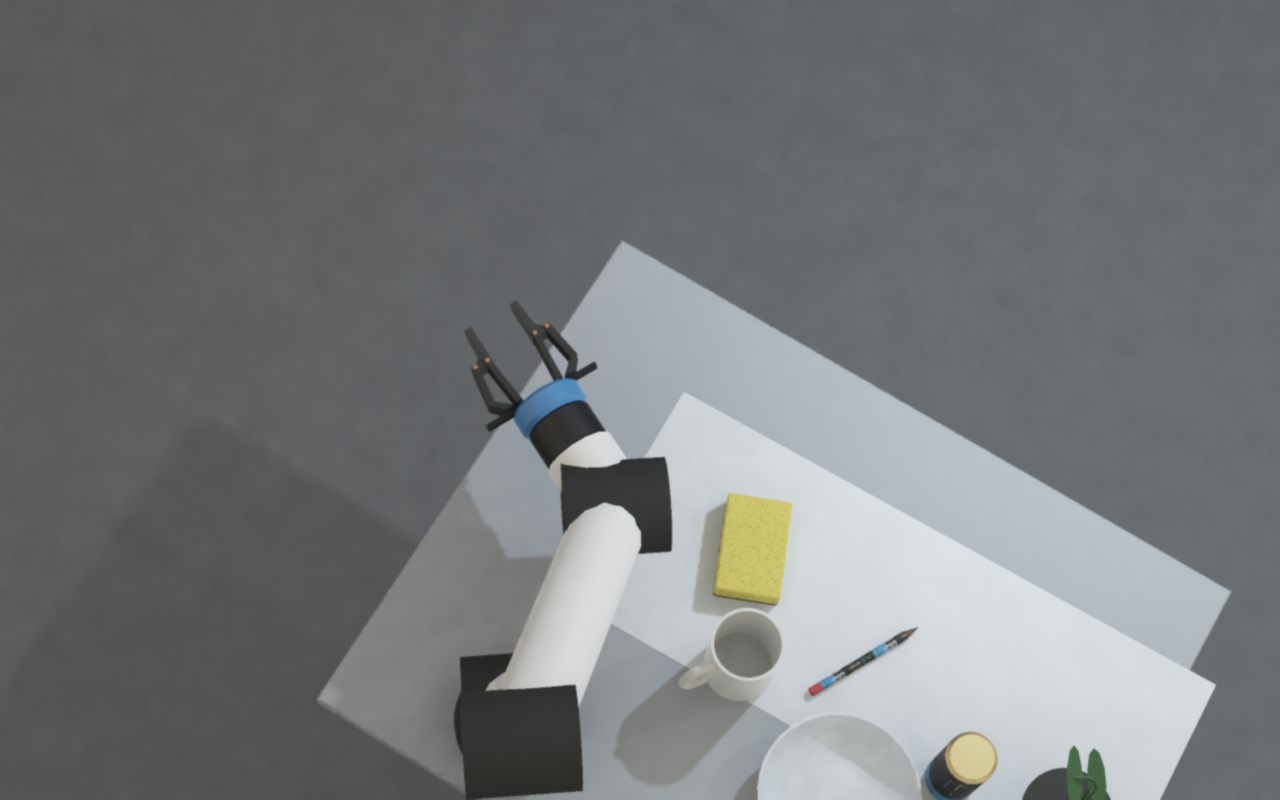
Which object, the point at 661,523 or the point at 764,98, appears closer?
the point at 661,523

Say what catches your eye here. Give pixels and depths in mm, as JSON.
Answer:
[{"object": "can", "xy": [961, 767], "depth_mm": 2283}, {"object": "sponge", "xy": [752, 549], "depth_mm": 2453}]

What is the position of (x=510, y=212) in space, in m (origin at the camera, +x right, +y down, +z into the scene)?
(-0.189, -0.274, 3.322)

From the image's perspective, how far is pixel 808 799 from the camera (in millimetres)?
2396

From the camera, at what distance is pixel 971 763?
89.97 inches

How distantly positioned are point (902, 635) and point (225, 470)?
1134mm

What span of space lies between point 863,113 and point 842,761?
1288 millimetres

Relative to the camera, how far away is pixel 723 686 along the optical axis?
2388 millimetres

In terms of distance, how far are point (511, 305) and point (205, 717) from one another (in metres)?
0.943

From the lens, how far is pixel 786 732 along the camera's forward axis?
2378mm

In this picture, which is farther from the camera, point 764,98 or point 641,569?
point 764,98

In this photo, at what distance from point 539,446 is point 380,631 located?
276mm

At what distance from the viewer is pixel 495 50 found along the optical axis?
11.178ft

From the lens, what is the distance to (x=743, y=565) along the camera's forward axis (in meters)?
2.447

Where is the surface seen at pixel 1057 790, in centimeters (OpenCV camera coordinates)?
(42.7, 39.9, 232.7)

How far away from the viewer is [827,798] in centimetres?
239.7

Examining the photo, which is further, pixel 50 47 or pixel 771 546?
pixel 50 47

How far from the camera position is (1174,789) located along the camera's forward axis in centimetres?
309.3
